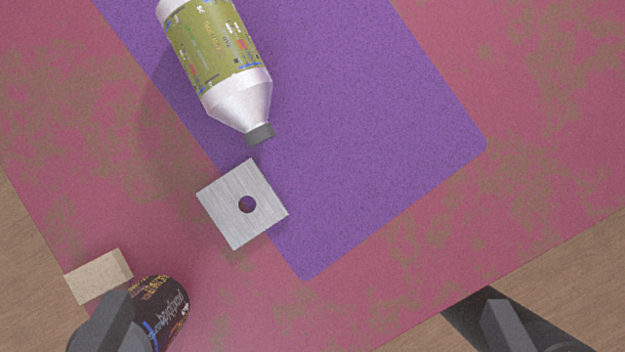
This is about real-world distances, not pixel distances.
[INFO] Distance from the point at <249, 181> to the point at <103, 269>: 17 centimeters
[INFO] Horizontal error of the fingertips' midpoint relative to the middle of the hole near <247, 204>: 5 centimeters
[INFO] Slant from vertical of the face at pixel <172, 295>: 0°
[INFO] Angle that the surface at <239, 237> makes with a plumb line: 90°
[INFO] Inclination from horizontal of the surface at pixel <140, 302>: 90°
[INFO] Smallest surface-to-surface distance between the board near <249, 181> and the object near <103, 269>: 10 centimeters
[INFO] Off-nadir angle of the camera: 3°
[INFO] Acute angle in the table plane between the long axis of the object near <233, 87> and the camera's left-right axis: 63°
